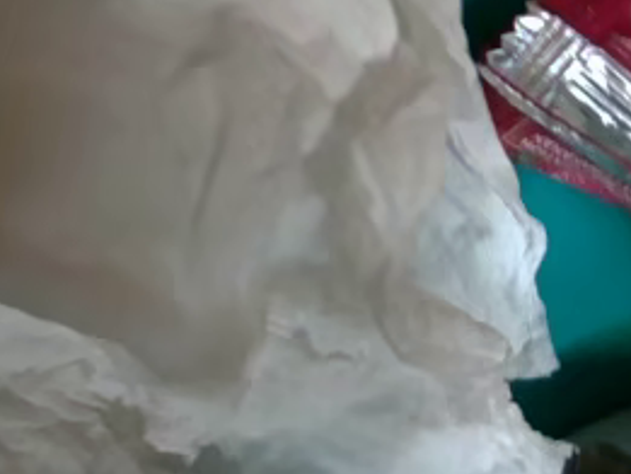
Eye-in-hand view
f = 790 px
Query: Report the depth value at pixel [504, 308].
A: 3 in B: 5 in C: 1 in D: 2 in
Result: B
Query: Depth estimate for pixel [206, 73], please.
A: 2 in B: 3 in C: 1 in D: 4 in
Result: D
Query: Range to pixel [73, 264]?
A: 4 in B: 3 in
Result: A
